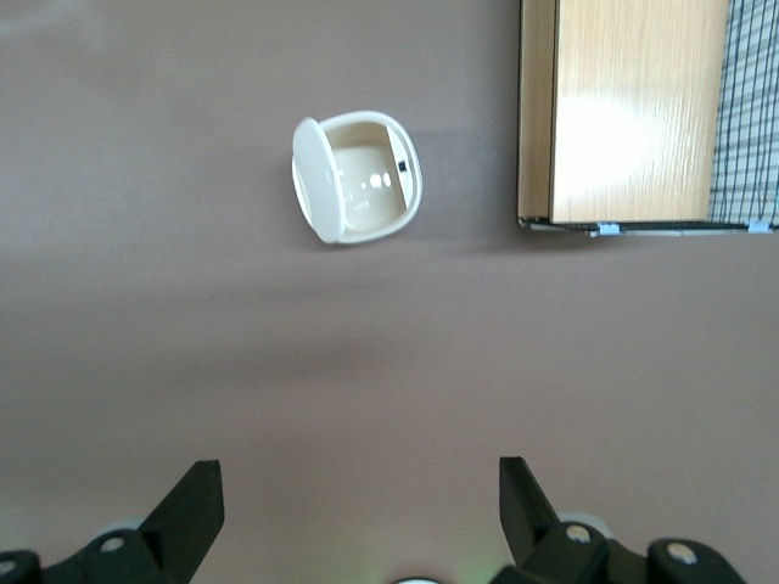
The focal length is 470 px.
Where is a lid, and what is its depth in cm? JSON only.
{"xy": [312, 152], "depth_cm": 47.9}
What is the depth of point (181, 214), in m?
0.64
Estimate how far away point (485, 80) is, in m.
0.59
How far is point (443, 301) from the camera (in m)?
0.65
